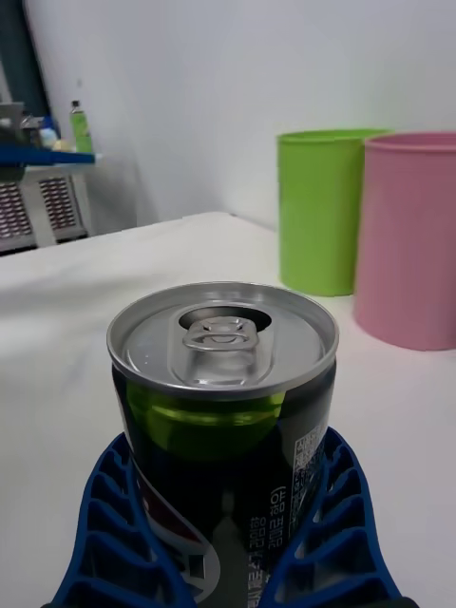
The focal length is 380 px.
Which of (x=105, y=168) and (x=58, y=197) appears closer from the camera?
(x=105, y=168)

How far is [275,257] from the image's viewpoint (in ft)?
2.368

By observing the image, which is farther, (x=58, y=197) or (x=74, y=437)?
(x=58, y=197)

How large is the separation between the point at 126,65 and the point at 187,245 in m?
0.930

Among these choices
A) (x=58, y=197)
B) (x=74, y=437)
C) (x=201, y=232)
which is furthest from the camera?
(x=58, y=197)

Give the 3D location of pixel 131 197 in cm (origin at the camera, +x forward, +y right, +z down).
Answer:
(177.1, -43.9, -52.2)

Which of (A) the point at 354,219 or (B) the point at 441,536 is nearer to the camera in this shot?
(B) the point at 441,536

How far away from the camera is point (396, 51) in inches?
19.76

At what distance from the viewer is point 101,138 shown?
1.913 metres

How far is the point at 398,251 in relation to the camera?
400 millimetres

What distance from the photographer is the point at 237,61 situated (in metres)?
0.797

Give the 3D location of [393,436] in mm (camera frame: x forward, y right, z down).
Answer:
(329, 150, 115)

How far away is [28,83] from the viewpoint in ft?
8.946

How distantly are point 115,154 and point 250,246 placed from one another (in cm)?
130.8

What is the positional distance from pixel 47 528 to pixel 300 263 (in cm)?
44.7

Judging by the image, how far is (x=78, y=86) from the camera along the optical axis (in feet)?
6.476

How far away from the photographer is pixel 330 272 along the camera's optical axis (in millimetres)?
550

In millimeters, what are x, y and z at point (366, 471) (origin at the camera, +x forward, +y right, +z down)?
(300, 115, 133)

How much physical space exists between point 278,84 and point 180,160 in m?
0.542

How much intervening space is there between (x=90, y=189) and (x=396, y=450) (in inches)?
103.22

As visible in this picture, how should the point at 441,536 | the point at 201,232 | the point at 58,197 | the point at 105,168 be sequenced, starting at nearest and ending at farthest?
the point at 441,536 → the point at 201,232 → the point at 105,168 → the point at 58,197

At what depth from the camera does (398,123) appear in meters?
0.533

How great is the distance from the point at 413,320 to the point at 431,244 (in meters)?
0.092
